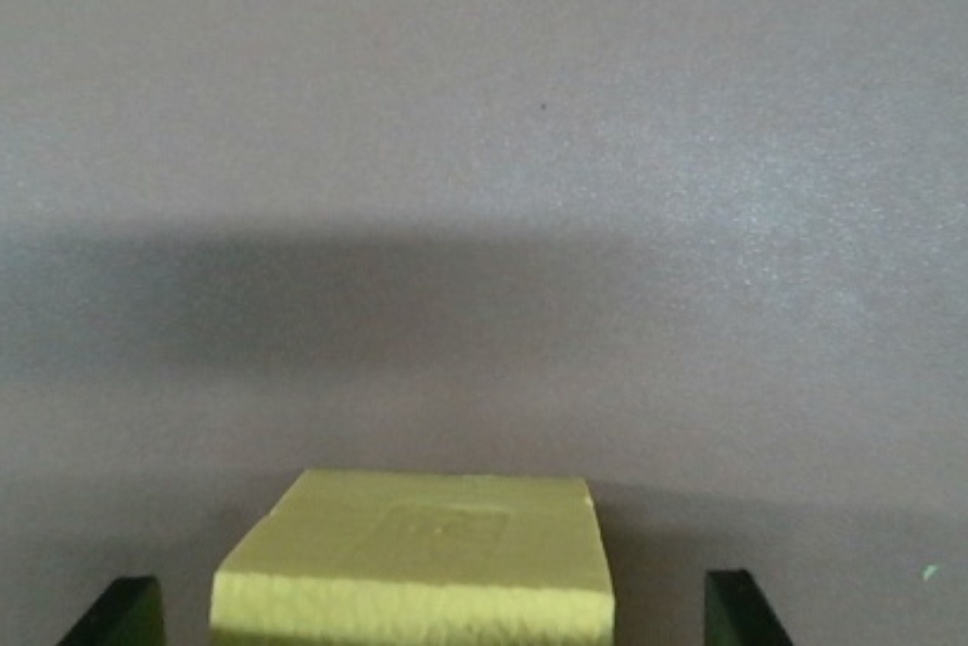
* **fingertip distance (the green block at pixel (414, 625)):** 3.6 centimetres
